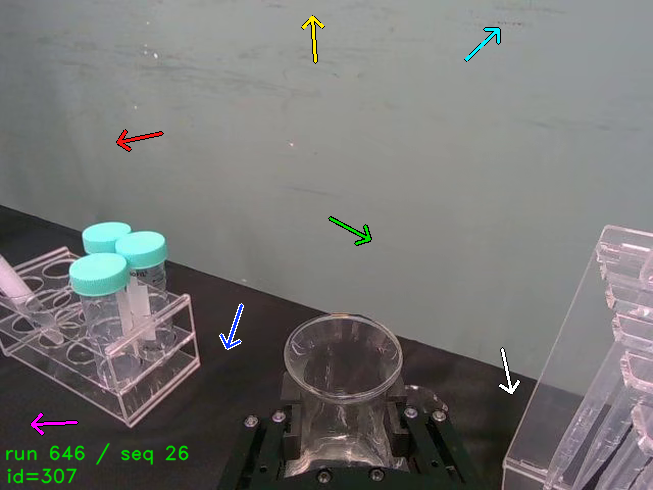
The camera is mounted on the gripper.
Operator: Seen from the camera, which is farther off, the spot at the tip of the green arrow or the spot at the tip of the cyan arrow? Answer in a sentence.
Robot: Ranking the spot at the tip of the green arrow and the spot at the tip of the cyan arrow by depth, the farther comes out as the spot at the tip of the green arrow.
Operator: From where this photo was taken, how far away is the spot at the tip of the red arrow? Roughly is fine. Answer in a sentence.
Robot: The spot at the tip of the red arrow has a depth from the camera of 97 centimetres.
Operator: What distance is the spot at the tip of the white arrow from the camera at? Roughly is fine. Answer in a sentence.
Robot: The depth of the spot at the tip of the white arrow is 34 centimetres.
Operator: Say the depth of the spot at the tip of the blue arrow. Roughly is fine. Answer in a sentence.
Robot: The spot at the tip of the blue arrow is at a depth of 37 centimetres.
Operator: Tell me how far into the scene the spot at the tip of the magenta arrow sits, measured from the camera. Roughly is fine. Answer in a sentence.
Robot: Looking through the camera, the spot at the tip of the magenta arrow is about 29 centimetres away.
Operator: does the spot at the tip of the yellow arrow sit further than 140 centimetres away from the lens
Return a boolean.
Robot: False
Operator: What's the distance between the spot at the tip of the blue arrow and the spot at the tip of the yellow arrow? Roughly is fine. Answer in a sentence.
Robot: The 3D distance between the spot at the tip of the blue arrow and the spot at the tip of the yellow arrow comes to 55 centimetres.
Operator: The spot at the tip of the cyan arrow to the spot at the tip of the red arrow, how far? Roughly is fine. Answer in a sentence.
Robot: The Euclidean distance from the spot at the tip of the cyan arrow to the spot at the tip of the red arrow measures 85 centimetres.
